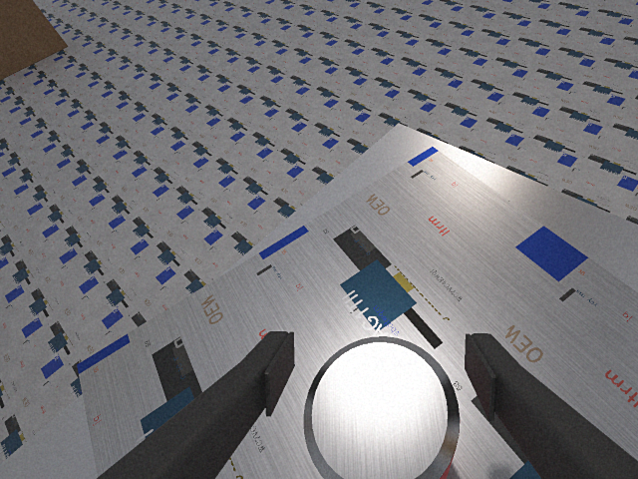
In the gripper frame, the vertical correction needed to align with the can at 382,413 is 0.7 cm down.
Looking down the gripper's axis, the fingertips are behind the point at 441,217 by 19.2 cm.
To reach the point at 441,217, the hand has to go right.
For alignment with the point at 480,304, the direction of travel is right.
